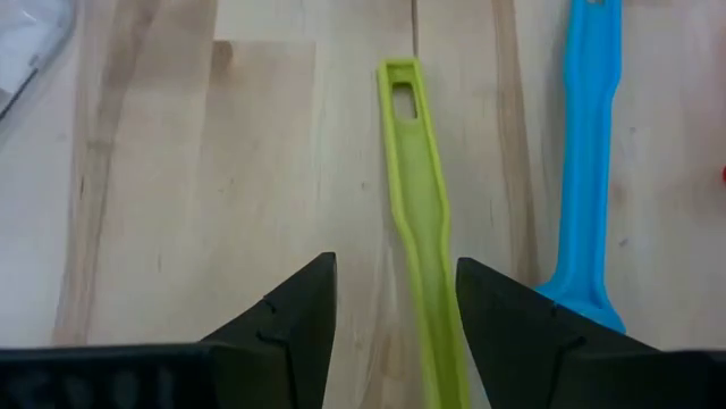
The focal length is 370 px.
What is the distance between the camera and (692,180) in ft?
0.479

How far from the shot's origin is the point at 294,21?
0.158 meters

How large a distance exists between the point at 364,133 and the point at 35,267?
0.430ft

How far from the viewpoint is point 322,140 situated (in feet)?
0.479

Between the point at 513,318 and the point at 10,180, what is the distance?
0.181 metres

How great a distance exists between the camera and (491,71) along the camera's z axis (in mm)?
155

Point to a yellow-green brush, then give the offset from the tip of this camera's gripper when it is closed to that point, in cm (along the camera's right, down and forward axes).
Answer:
(414, 194), offset (0.8, -2.4, 2.9)

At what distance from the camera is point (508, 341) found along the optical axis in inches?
2.93

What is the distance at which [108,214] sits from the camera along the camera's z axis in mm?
137

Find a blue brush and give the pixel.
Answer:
(590,148)

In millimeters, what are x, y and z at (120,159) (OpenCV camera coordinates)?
(-96, -19, 142)

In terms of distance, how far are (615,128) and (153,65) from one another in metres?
0.193

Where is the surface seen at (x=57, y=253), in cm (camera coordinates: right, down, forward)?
(-11.4, 1.7, 13.4)

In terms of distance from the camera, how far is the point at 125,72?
0.151 m

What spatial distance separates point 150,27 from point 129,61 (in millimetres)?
18

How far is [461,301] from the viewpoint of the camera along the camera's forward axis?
99 mm
